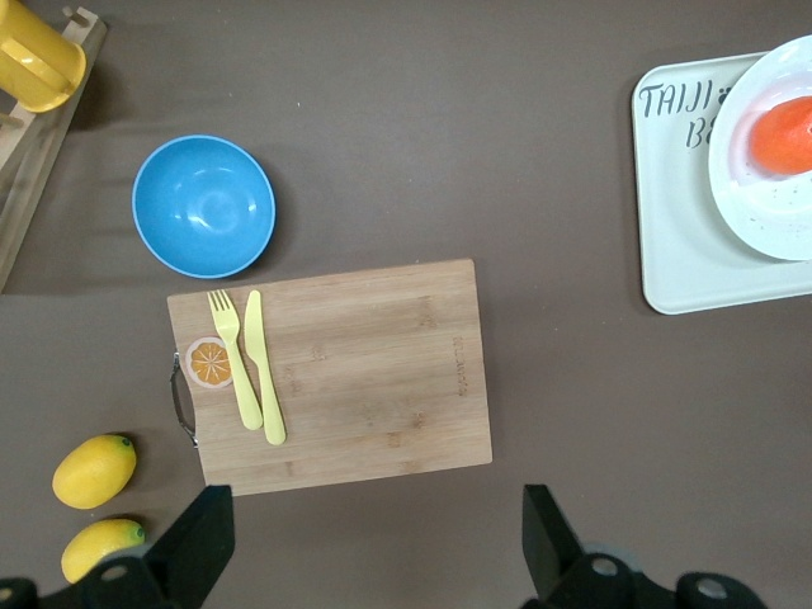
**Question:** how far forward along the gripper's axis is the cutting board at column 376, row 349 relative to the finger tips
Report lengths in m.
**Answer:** 0.374 meters ahead.

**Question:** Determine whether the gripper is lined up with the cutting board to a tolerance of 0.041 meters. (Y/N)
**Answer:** Y

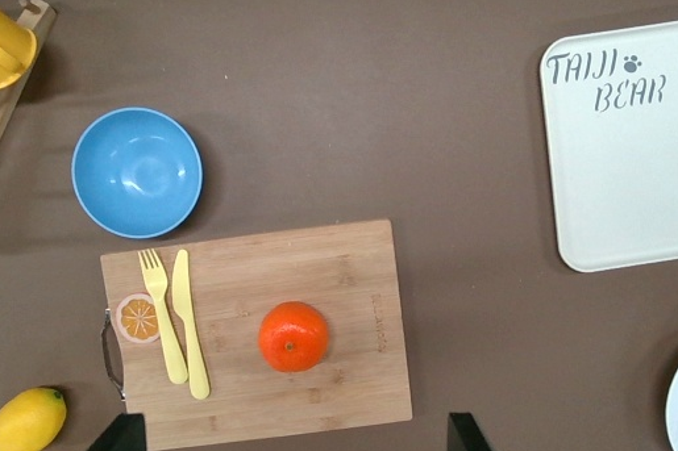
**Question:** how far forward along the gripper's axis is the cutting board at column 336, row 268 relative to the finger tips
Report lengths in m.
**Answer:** 0.411 meters ahead.

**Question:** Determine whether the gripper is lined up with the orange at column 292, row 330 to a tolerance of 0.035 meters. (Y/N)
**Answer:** N

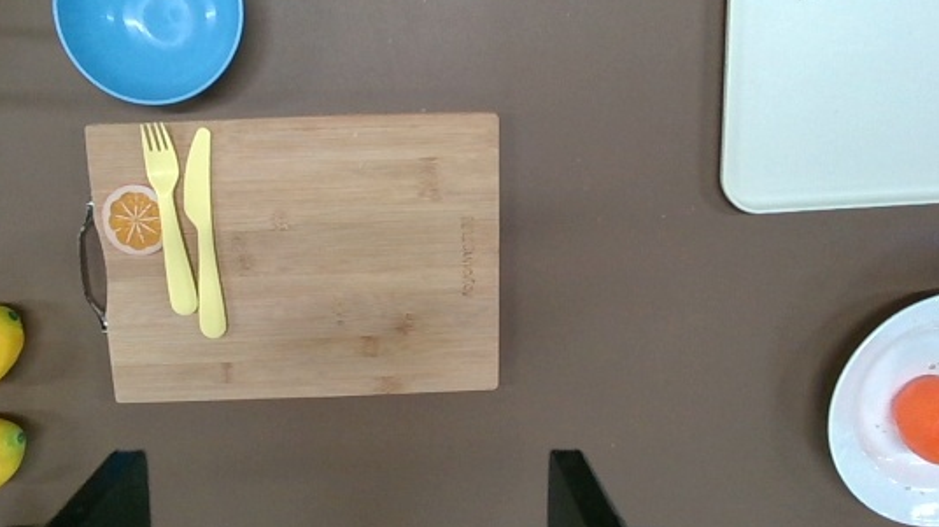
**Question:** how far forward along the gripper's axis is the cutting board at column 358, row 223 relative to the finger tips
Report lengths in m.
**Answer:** 0.393 meters ahead.

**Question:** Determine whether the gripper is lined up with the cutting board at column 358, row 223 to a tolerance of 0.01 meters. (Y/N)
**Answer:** N

